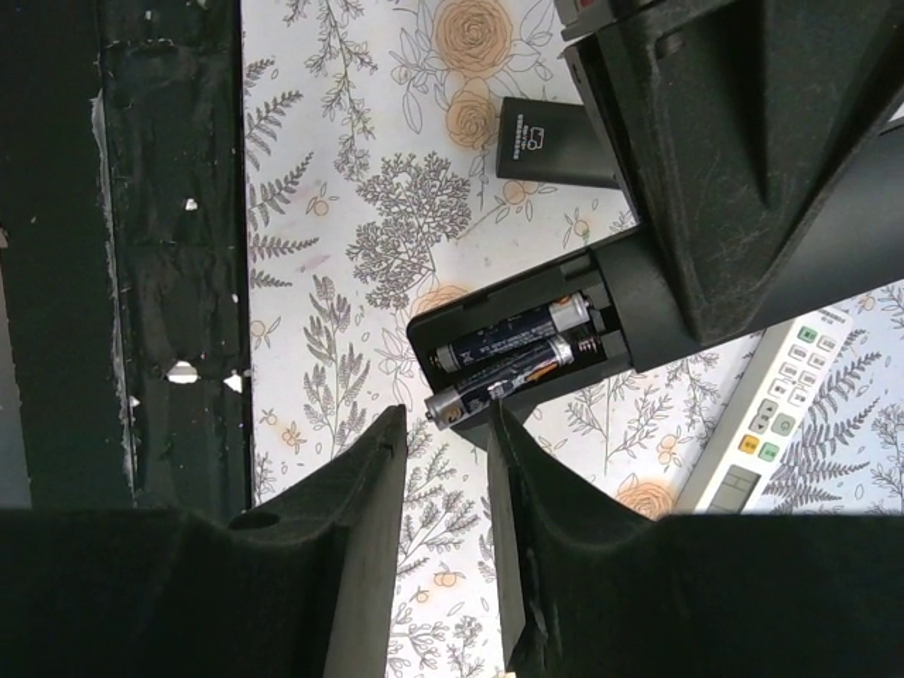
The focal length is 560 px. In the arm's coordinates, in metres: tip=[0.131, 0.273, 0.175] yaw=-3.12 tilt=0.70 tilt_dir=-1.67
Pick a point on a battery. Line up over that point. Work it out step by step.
Battery: pixel (519, 331)
Going straight down, the gripper lands at: (446, 413)
Gap right in the picture ≈ 0.018 m
Gap up in the picture ≈ 0.023 m
Picture right, in the arm's axes = (cos(yaw), sin(yaw)) = (cos(-3.12), sin(-3.12)) = (-1.000, -0.022)
Picture up, in the arm's axes = (-sin(yaw), cos(yaw)) = (0.022, -1.000)
Move = gap right × picture right + gap up × picture up = 0.018 × (-1.000, -0.022) + 0.023 × (0.022, -1.000) = (-0.017, -0.023) m
New position = tip + move = (0.131, 0.273) + (-0.017, -0.023) = (0.114, 0.250) m
Length of the move = √((-0.017)² + (-0.023)²) = 0.029 m
Lined up already (within 0.02 m)? 0.029 ≥ 0.02, so no
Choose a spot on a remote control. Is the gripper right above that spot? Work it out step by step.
Remote control: pixel (788, 366)
Going straight down, the gripper lands at: (446, 413)
Gap right in the picture ≈ 0.204 m
Gap up in the picture ≈ -0.022 m, after correcting for the viewing angle (in raw pixels, the point is above the landing spot)
Picture right, in the arm's axes = (cos(yaw), sin(yaw)) = (cos(-3.12), sin(-3.12)) = (-1.000, -0.022)
Picture up, in the arm's axes = (-sin(yaw), cos(yaw)) = (0.022, -1.000)
Move = gap right × picture right + gap up × picture up = 0.204 × (-1.000, -0.022) + (-0.022) × (0.022, -1.000) = (-0.204, 0.018) m
New position = tip + move = (0.131, 0.273) + (-0.204, 0.018) = (-0.073, 0.291) m
Length of the move = √((-0.204)² + 0.018²) = 0.205 m
Lined up (within 0.02 m)? 0.205 ≥ 0.02, so no
